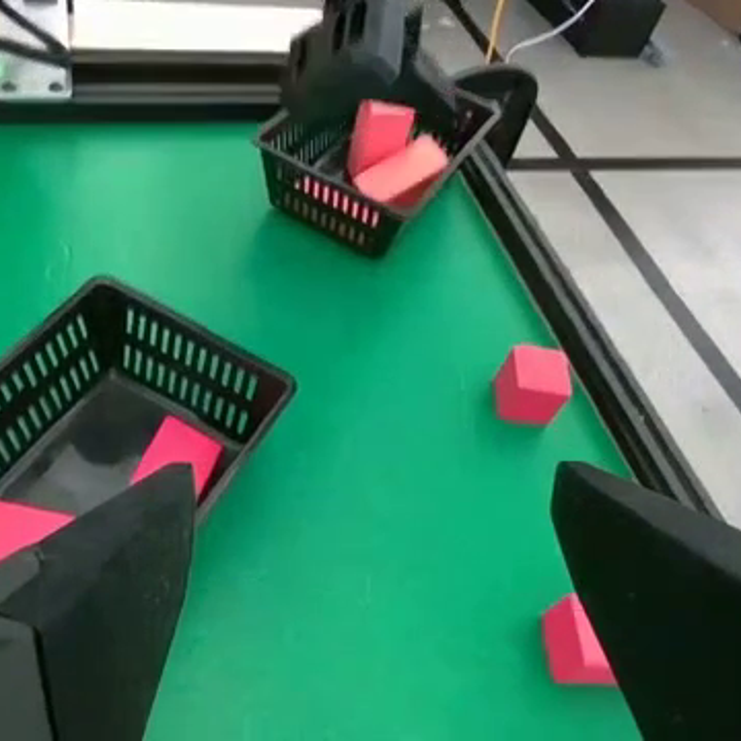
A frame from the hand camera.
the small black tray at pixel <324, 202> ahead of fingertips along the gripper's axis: 32.3 cm
